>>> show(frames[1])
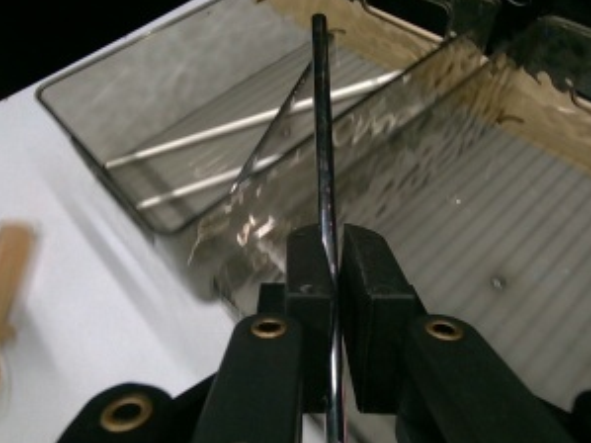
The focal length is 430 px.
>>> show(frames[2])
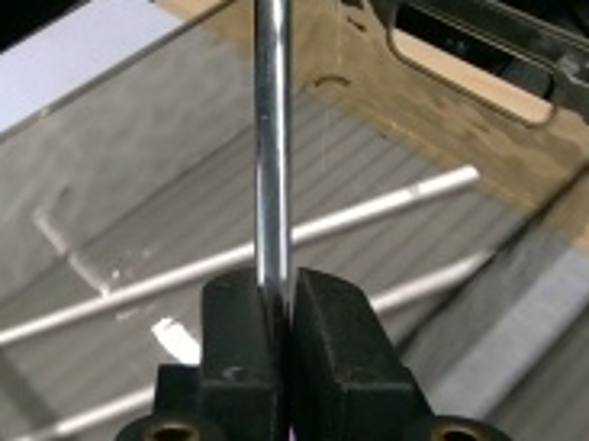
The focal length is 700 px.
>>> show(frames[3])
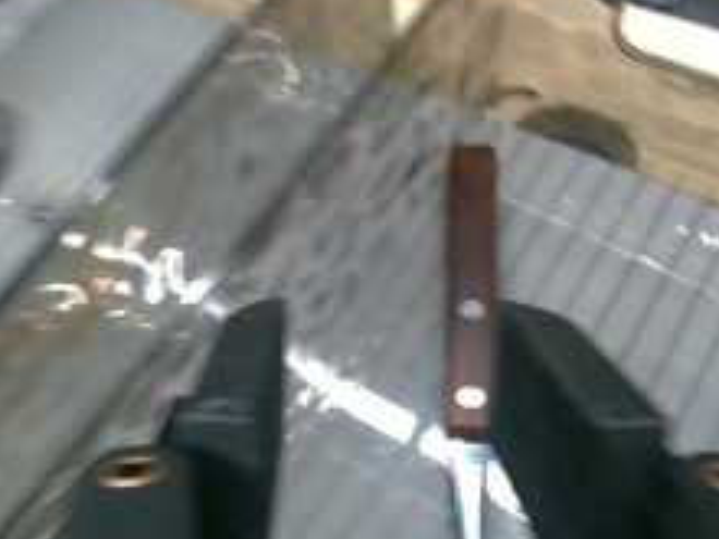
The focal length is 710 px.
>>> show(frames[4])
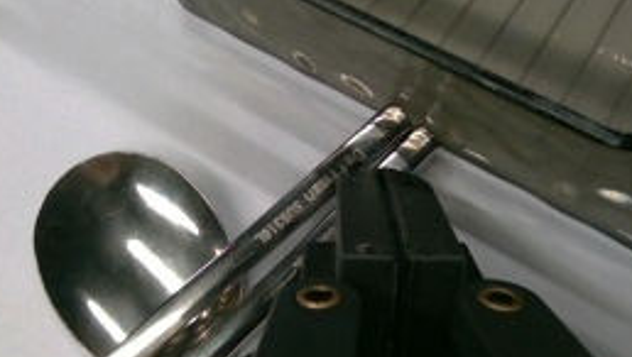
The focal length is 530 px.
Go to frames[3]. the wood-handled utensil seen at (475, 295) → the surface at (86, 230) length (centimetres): 11
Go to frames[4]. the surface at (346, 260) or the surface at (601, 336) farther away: surface at (601, 336)
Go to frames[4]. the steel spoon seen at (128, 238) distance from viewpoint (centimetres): 10
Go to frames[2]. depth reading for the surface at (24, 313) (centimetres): 28
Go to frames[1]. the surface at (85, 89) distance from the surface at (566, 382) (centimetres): 32
